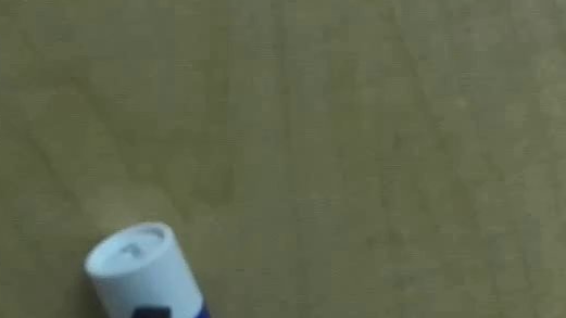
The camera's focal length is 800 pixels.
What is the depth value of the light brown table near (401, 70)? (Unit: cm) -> 17.0 centimetres
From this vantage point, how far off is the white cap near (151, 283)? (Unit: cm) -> 15.5 centimetres
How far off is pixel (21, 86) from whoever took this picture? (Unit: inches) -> 6.0 inches
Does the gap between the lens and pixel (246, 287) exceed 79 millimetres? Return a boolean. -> True
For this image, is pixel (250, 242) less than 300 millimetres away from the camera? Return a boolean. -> True
